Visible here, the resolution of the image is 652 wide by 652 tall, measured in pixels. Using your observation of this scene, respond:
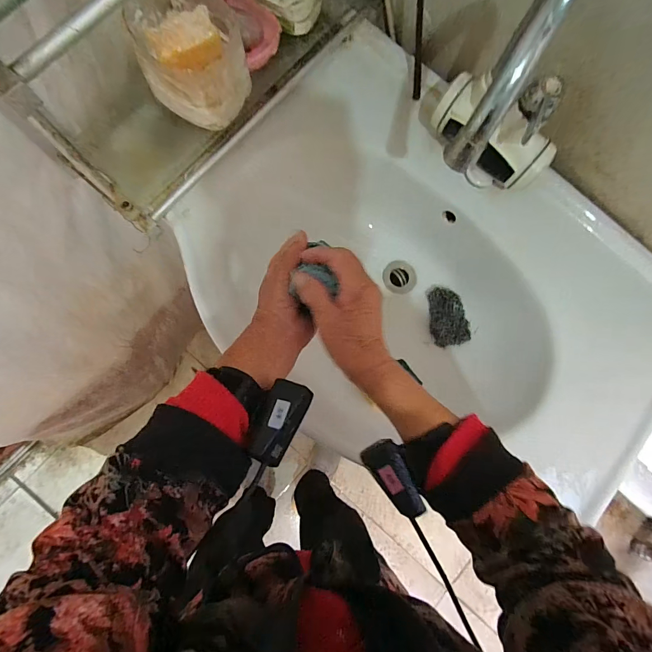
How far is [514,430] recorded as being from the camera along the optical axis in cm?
51.0

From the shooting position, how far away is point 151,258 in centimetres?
78.6

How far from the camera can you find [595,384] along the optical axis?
513mm

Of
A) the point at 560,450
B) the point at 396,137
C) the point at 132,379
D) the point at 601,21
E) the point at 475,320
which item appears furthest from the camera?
the point at 132,379

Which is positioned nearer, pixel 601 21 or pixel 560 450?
pixel 601 21

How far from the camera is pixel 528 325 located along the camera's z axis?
0.542 metres

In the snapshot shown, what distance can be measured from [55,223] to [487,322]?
0.667 metres

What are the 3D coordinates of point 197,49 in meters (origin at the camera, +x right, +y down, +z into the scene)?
(-0.119, -0.257, 0.369)

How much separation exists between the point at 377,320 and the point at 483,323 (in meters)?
0.333

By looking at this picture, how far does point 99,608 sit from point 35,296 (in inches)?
22.58

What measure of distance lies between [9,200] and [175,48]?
0.973ft

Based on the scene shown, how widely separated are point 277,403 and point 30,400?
745mm

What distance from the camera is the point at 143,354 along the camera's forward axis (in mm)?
1067

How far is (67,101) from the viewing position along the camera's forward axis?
0.453 metres

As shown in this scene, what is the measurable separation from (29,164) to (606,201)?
76.8cm

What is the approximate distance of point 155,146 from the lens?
0.508 m

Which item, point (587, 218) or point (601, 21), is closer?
point (601, 21)

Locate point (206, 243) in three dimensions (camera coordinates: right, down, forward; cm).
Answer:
(-15.6, -10.5, 49.8)

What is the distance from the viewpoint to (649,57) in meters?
0.392

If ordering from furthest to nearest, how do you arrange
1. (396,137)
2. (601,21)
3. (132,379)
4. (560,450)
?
1. (132,379)
2. (396,137)
3. (560,450)
4. (601,21)

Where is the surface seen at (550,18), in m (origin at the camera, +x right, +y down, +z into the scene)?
(0.149, -0.200, 0.251)

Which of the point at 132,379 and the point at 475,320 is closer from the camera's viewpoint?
the point at 475,320

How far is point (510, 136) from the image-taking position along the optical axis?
1.473ft
